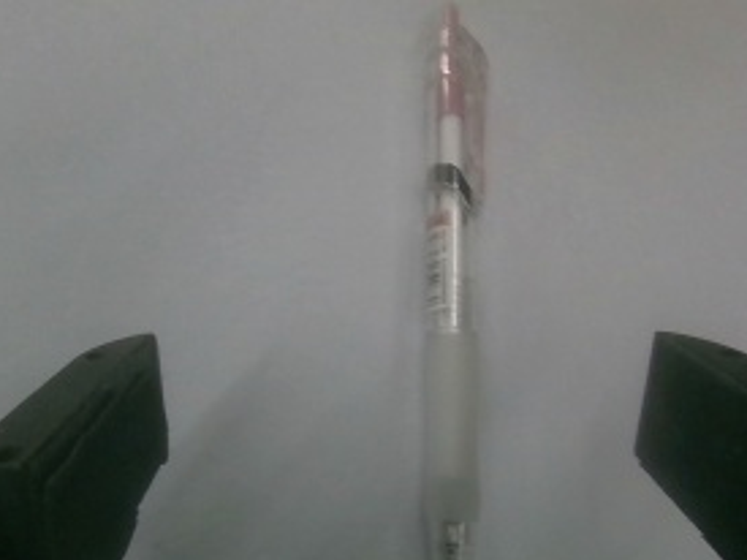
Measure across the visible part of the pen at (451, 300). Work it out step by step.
True size ≈ 1.1 cm
Endpoints: (427, 300), (471, 300)
Apparent size = 471 - 427 = 44 px
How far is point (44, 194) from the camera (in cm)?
14.3
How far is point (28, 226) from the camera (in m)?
0.14
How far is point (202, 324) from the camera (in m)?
0.14
